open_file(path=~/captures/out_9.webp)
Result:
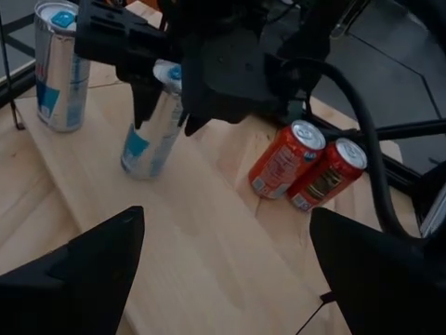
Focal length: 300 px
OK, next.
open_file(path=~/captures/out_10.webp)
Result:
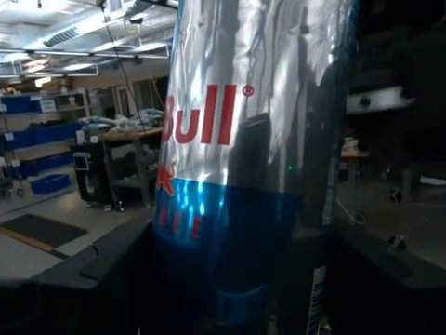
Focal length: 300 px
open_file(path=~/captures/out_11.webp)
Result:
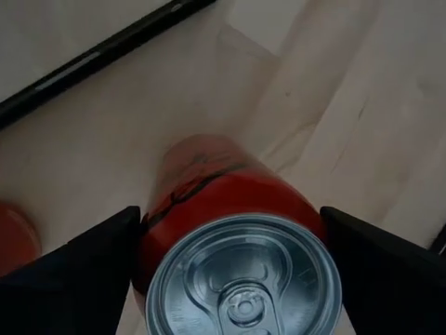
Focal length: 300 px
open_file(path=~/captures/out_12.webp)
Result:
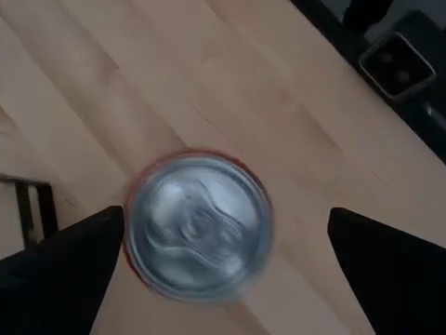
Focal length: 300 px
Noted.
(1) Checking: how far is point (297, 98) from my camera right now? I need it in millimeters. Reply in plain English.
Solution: Its depth is about 249mm.
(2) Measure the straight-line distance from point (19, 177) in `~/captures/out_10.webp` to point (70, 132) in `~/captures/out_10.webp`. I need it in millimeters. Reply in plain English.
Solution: Best guess: 1045mm.
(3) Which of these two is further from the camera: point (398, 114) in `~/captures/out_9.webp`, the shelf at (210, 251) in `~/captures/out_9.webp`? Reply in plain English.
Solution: Point (398, 114) in `~/captures/out_9.webp` is the more distant one.
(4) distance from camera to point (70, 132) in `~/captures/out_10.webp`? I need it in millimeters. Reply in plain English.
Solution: About 4859mm from the camera.
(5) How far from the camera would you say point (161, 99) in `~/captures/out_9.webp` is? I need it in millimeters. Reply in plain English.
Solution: Point (161, 99) in `~/captures/out_9.webp` sits about 270mm away.
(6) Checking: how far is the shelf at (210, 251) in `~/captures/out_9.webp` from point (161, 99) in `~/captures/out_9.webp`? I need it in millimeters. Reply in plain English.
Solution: It comes to 178mm.
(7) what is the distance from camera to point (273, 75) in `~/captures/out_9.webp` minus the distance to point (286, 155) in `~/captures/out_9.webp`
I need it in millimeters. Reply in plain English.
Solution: Close to -215mm.
